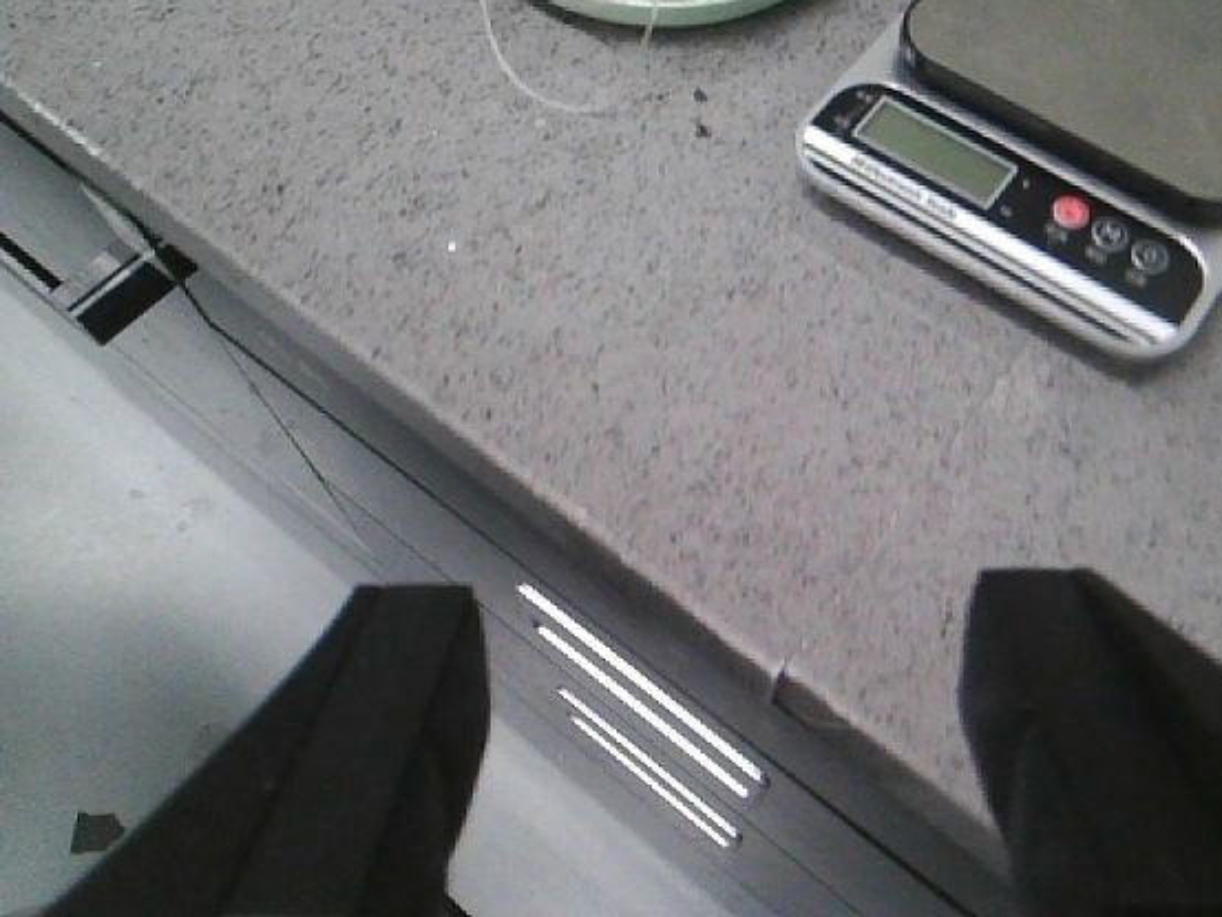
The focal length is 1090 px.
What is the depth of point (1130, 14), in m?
0.39
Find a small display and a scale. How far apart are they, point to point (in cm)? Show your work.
Small display: at (951, 160), depth ≈ 37.6 cm
Scale: at (1088, 111), depth ≈ 37.0 cm
Gap in the image plane ≈ 4.7 cm
Depth gap = 37.6 - 37.0 = 0.6 cm
Straight-line distance = sqrt(gap in the image plane^2 + depth gap^2) = sqrt(4.7^2 + 0.6^2) = 4.7 cm
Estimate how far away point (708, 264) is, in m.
0.38
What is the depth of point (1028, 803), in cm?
8.9
